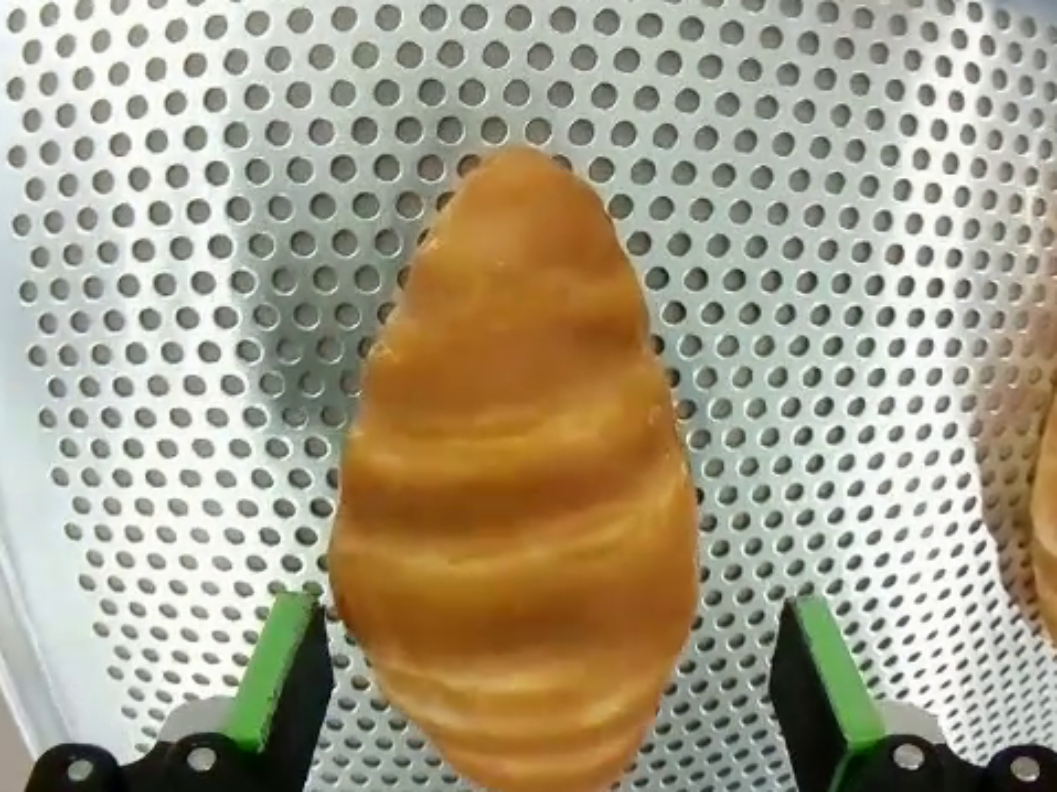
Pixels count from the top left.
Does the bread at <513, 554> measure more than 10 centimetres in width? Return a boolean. False
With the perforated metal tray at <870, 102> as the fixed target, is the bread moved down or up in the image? up
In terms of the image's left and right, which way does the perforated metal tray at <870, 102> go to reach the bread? left
